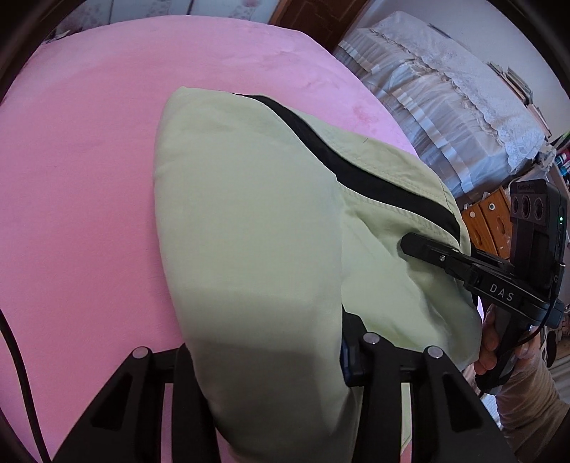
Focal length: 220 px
Query: Estimate depth: pixel 139,232. (Unit: cm) Round it.
Result: about 19 cm
Query: Estimate depth: pixel 431,122. (Unit: cm) Round it.
Result: about 84 cm
Query: Estimate depth: pixel 148,87. (Unit: cm) Round it.
Result: about 28 cm
Query: Estimate depth: pixel 123,195. (Unit: cm) Round it.
Result: about 20 cm
Query: Estimate depth: pixel 135,163. (Unit: cm) Round it.
Result: about 22 cm
Query: Estimate depth: pixel 153,311. (Unit: cm) Round it.
Result: about 17 cm
